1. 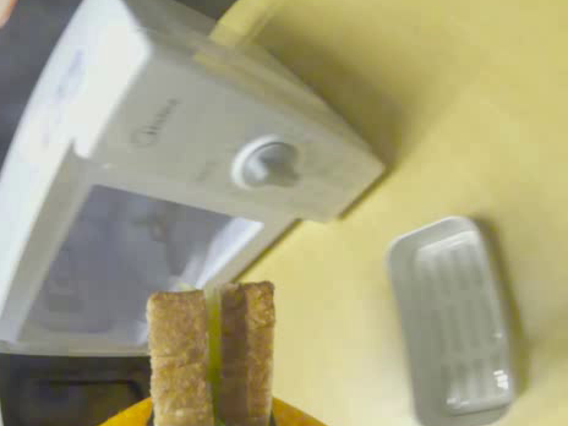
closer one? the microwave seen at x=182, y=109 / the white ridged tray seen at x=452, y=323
microwave

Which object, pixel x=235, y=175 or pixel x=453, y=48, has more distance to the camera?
pixel x=453, y=48

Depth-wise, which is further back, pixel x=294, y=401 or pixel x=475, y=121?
pixel x=294, y=401

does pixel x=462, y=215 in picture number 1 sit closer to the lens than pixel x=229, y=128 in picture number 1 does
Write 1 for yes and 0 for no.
0

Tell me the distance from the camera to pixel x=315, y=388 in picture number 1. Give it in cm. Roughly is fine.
35

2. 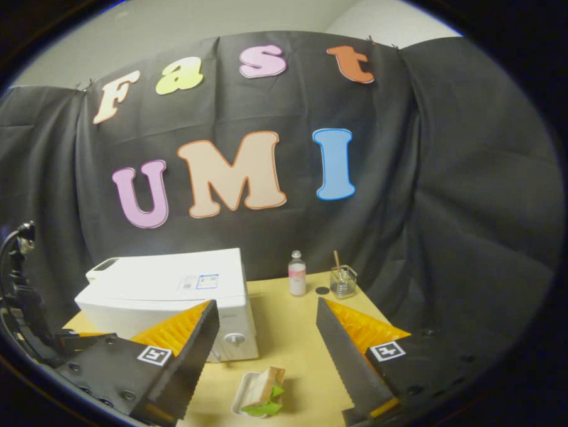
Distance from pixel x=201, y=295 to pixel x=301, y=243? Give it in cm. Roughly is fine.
49

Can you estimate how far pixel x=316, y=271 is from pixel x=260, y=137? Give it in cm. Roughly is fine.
63

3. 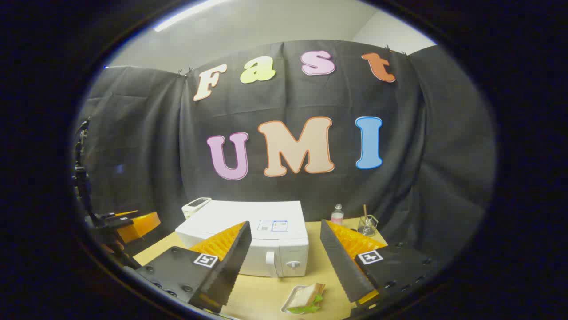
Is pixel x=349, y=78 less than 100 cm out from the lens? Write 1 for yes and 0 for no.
1

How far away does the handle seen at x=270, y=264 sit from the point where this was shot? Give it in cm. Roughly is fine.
28

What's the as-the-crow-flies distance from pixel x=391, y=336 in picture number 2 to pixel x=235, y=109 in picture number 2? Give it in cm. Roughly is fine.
75

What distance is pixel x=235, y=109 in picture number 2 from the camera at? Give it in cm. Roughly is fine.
60

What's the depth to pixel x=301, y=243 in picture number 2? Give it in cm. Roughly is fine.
77

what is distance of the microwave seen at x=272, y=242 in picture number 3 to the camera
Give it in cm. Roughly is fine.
31

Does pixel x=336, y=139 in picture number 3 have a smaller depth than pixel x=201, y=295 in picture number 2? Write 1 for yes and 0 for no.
0

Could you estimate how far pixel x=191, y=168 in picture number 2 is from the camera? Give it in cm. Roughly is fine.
63

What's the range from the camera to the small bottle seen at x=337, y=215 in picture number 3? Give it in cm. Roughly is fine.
60

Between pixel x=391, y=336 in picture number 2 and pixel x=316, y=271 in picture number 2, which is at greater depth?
pixel x=316, y=271 in picture number 2

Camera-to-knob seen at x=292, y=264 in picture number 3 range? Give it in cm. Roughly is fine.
30

